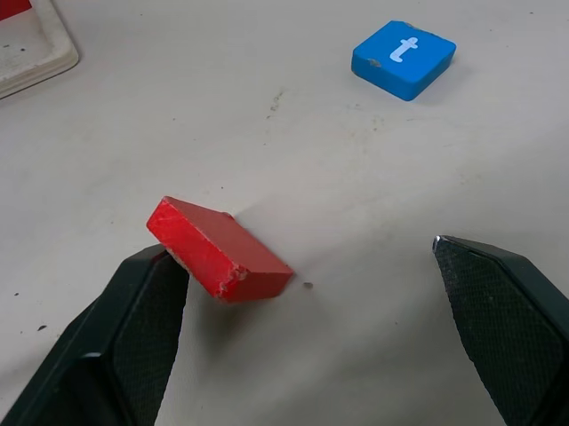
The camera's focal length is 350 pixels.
**What's the camera depth reading for the spot at (295, 273)?**
10.5cm

**Locate a tilted red block and estimate the distance from the camera (cm). If something is missing from the image, reply "not visible".**
(219, 250), 7.4cm

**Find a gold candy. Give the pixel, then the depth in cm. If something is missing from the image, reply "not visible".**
not visible

**what is distance of the spot at (296, 320) to the camera**
9.8cm

